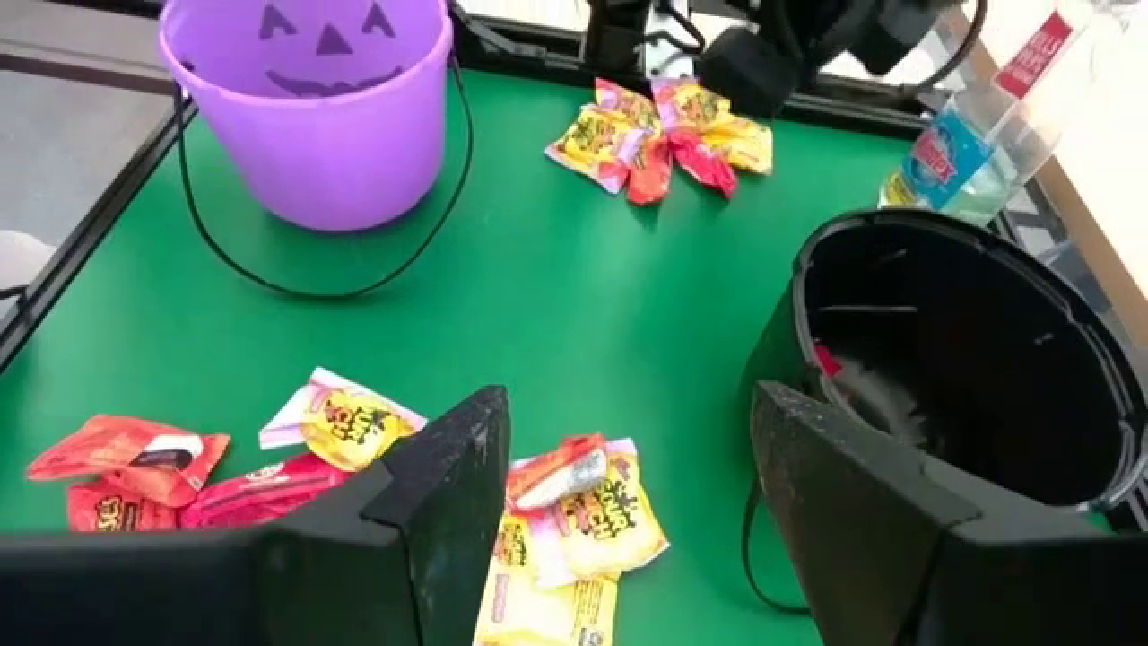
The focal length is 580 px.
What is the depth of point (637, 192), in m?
0.493
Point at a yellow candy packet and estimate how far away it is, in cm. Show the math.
Position in the image: (596, 535)
Opposite edges: (531, 536), (646, 497)
Apparent size = sqrt((646 - 531)^2 + (536 - 497)^2) = 121 px
Actual size ≈ 7.1 cm
Distance = focal length * actual size / apparent size = 580 * 7.1 / 121 = 34.0 cm
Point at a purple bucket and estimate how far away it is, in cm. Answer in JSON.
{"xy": [313, 74], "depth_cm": 46.7}
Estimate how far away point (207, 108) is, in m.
0.336
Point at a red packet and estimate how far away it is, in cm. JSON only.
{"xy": [264, 494], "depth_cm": 31.3}
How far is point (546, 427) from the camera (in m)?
0.374
